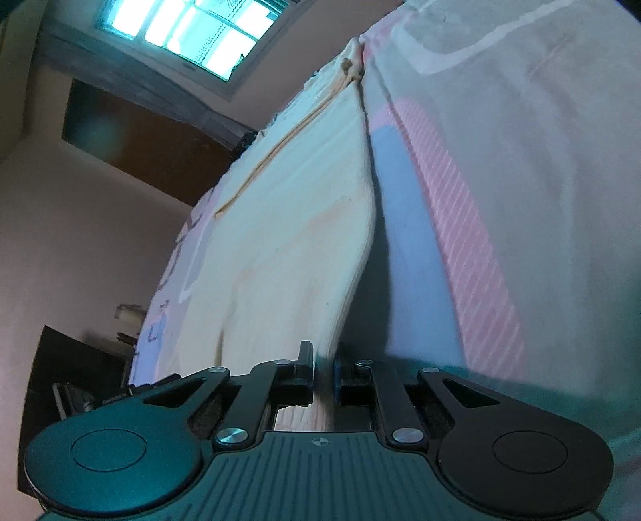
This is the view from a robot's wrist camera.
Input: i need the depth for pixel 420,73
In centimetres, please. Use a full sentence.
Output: The distance from the camera to pixel 420,73 is 23 cm.
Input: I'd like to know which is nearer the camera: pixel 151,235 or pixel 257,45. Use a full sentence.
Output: Between pixel 151,235 and pixel 257,45, the one that comes first in depth is pixel 257,45.
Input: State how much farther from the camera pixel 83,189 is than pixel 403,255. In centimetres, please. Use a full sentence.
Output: The additional distance from the camera to pixel 83,189, beyond pixel 403,255, is 186 cm.
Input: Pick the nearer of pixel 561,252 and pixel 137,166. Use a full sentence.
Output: Weighing pixel 561,252 against pixel 137,166 for camera distance, the nearer is pixel 561,252.
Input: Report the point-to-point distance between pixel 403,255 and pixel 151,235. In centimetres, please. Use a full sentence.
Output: The estimated distance from pixel 151,235 to pixel 403,255 is 283 cm.
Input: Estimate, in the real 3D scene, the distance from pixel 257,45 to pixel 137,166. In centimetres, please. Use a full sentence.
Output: Taking depth into account, pixel 257,45 and pixel 137,166 are 159 cm apart.
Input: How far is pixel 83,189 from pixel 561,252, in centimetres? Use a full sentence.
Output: The actual distance between pixel 83,189 and pixel 561,252 is close to 311 cm.
